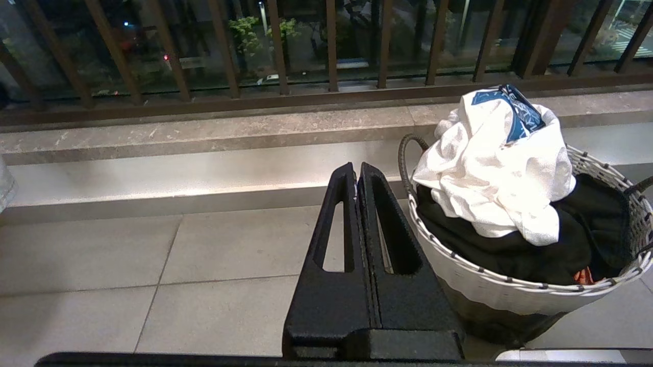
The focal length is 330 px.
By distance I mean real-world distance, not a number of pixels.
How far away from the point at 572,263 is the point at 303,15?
0.718 m

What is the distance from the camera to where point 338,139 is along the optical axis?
0.855 m

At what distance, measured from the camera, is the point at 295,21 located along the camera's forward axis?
77.2 centimetres

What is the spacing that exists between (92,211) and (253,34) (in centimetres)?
73.8

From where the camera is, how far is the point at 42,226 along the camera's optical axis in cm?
102.6

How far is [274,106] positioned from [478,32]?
1.800 feet

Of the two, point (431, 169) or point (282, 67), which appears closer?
point (431, 169)

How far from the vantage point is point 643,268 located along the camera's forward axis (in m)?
0.444

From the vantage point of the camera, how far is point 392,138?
0.861 m

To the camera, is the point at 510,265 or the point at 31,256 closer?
the point at 510,265

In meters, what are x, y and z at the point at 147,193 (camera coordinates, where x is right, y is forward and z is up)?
(-0.530, 0.991, -0.020)

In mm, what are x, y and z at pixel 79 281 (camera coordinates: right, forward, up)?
(-656, 885, -256)

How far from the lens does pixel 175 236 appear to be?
0.976m

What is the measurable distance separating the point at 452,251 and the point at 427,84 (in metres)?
0.509

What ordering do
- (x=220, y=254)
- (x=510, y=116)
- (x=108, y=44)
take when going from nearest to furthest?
1. (x=510, y=116)
2. (x=108, y=44)
3. (x=220, y=254)

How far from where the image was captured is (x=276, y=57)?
2.639 ft

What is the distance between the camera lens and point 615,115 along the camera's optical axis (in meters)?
0.838

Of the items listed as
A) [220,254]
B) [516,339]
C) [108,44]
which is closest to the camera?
[516,339]

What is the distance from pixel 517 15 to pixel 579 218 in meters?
0.548

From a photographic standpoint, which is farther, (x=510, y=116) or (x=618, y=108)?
(x=618, y=108)

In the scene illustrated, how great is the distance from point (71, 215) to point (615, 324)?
1.485 meters

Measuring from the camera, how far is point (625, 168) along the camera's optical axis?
98.8 centimetres

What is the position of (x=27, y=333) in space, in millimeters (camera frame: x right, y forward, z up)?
(-707, 789, -352)
